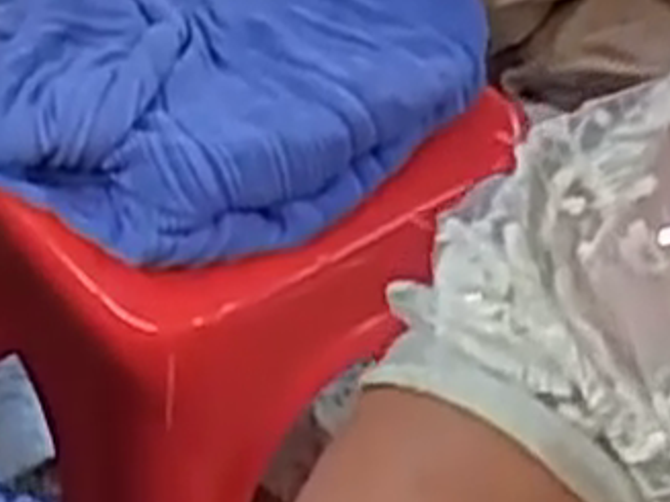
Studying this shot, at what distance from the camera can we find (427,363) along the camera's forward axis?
36.4 centimetres

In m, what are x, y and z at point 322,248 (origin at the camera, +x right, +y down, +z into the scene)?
(-0.007, -0.001, 0.887)

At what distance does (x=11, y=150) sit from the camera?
2.813ft

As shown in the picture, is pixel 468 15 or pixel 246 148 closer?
pixel 246 148

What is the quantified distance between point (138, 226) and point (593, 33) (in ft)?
3.138

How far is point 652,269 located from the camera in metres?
0.340

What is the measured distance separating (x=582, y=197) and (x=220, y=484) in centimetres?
57.6

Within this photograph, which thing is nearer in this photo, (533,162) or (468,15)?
(533,162)

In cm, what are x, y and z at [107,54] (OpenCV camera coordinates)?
(-12.6, -10.9, 88.0)

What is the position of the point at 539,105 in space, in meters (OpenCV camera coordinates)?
(0.219, -0.156, 1.741)

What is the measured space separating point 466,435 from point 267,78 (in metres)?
0.561

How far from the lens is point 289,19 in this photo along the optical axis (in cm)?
92.6

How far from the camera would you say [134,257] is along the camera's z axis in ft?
2.755

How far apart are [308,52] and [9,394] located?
0.570 m

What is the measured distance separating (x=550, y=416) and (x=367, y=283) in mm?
557

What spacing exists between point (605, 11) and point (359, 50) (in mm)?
837

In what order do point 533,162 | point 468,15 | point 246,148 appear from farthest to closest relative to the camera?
point 468,15
point 246,148
point 533,162

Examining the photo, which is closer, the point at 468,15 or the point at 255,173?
the point at 255,173

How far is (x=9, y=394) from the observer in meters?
1.353

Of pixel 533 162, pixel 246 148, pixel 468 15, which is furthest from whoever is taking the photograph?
pixel 468 15

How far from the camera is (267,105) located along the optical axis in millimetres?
870

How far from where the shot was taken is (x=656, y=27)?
1.680 metres

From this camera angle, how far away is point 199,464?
0.898m
